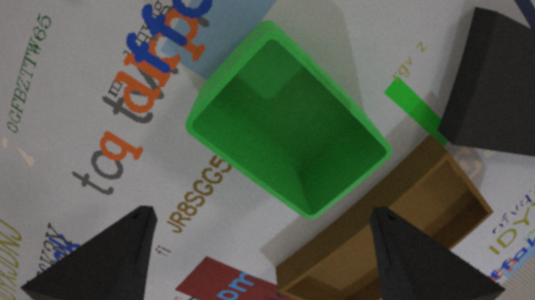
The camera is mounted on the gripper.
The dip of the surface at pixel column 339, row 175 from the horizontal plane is 90°.
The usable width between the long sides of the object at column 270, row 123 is 5 cm.
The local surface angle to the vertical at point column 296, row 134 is 90°.
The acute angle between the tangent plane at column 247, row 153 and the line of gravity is 0°.
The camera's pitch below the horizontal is 60°.
